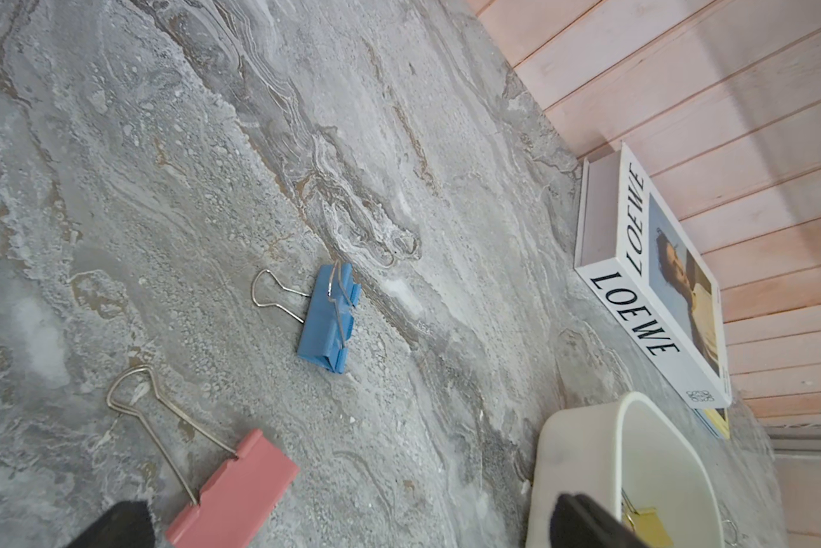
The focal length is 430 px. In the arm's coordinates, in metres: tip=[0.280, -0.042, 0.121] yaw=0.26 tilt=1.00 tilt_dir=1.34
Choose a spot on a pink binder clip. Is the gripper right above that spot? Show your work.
Pink binder clip: pixel (211, 533)
Going straight down, the gripper lands at: (194, 480)
Gap right in the image ≈ 0.005 m
Gap up in the image ≈ -0.017 m
Image right, in the arm's axes = (cos(yaw), sin(yaw)) = (cos(0.26), sin(0.26)) = (0.966, 0.257)
Image up, in the arm's axes = (-sin(yaw), cos(yaw)) = (-0.257, 0.966)
Move = gap right × image right + gap up × image up = 0.005 × (0.966, 0.257) + (-0.017) × (-0.257, 0.966) = (0.009, -0.015) m
Goal = tip + move = (0.280, -0.042) + (0.009, -0.015) = (0.289, -0.057) m
Distance to move = √(0.009² + (-0.015)²) = 0.017 m
Lined up (within 0.02 m)? 0.017 < 0.02, so yes
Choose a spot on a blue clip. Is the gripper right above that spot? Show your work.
Blue clip: pixel (334, 297)
Going straight down, the gripper lands at: (194, 480)
Gap right in the image ≈ 0.056 m
Gap up in the image ≈ 0.080 m
Image right, in the arm's axes = (cos(yaw), sin(yaw)) = (cos(0.26), sin(0.26)) = (0.966, 0.257)
Image up, in the arm's axes = (-sin(yaw), cos(yaw)) = (-0.257, 0.966)
Move = gap right × image right + gap up × image up = 0.056 × (0.966, 0.257) + 0.080 × (-0.257, 0.966) = (0.034, 0.092) m
Goal = tip + move = (0.280, -0.042) + (0.034, 0.092) = (0.314, 0.050) m
Distance to move = √(0.034² + 0.092²) = 0.098 m
Lined up (within 0.02 m)? 0.098 ≥ 0.02, so no
